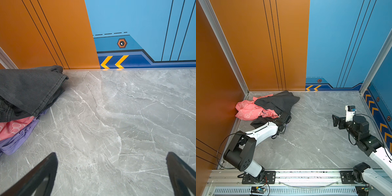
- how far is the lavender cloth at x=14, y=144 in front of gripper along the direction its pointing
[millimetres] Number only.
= 199
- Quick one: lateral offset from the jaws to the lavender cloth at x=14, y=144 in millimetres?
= left 322
